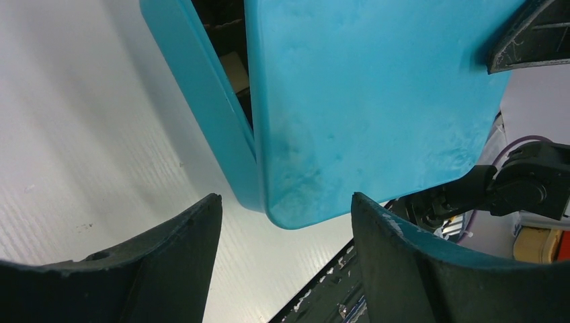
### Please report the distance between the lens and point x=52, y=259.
6.2 in.

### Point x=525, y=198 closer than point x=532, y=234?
Yes.

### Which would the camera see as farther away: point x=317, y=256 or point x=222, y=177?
Point x=317, y=256.

